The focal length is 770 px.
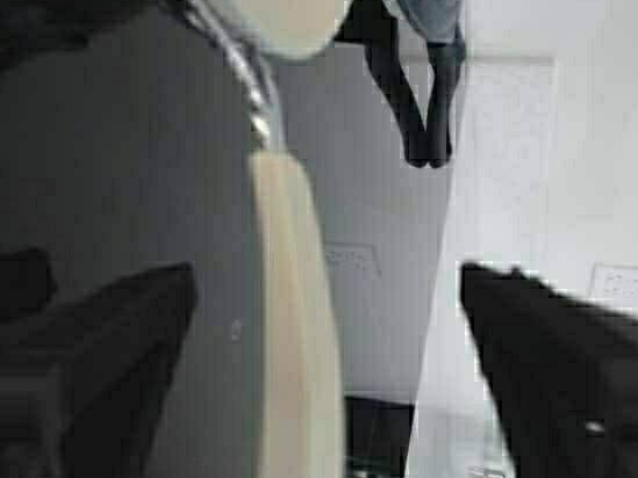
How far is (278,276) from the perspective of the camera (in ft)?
0.499

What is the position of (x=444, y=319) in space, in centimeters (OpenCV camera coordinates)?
(11.9, 7.7, 72.7)

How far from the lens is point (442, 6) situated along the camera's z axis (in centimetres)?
42.2

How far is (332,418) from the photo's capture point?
158 millimetres

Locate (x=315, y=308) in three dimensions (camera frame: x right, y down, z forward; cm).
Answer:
(-0.1, 1.4, 15.9)

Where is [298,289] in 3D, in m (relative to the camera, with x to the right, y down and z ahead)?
(-0.004, 0.010, 0.152)

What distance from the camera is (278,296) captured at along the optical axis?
0.151 meters

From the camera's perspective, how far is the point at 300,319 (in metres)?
0.151

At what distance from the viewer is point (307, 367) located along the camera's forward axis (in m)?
0.151

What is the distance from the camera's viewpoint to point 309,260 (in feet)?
0.521

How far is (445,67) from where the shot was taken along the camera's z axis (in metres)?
0.510

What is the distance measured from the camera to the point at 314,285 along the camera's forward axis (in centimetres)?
16.0
